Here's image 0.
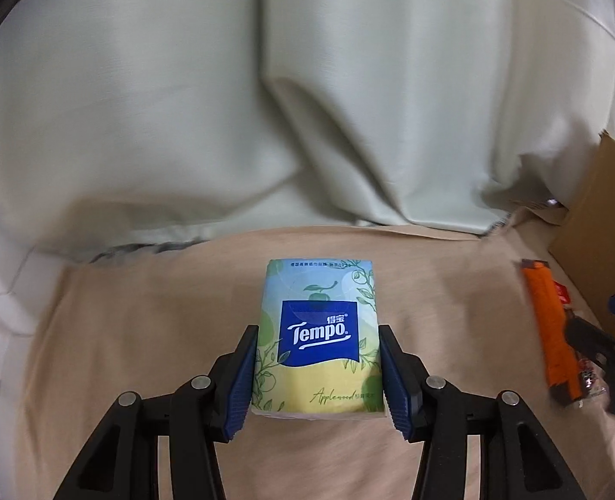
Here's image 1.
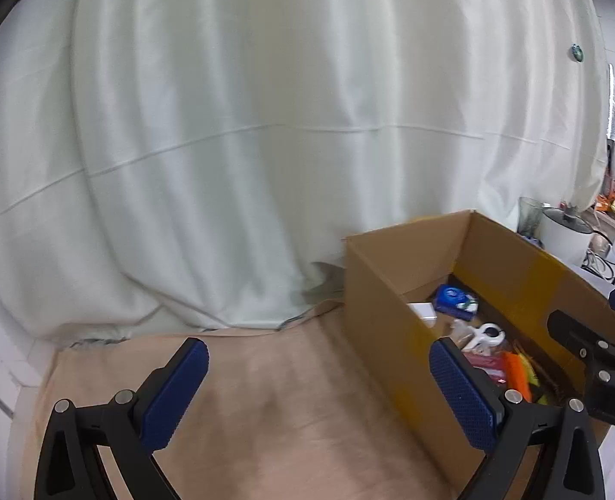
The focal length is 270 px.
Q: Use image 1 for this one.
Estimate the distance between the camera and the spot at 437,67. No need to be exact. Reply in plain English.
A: 28 cm from the camera.
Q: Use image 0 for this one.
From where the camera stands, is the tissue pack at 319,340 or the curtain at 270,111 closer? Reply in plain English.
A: The tissue pack, by the look of it.
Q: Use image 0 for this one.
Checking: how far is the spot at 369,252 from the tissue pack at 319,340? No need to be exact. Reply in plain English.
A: Around 12 cm.
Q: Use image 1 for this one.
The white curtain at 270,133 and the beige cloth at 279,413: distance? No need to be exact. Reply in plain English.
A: Roughly 36 cm in a straight line.
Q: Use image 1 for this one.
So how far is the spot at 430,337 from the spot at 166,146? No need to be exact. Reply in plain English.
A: Just about 33 cm.
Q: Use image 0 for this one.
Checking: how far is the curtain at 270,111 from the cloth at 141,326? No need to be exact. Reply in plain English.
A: Roughly 19 cm in a straight line.
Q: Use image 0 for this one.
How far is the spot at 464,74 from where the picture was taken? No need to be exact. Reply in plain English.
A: Looks like 18 cm.
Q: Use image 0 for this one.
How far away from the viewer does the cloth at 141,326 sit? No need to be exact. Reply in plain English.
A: It's about 16 cm away.
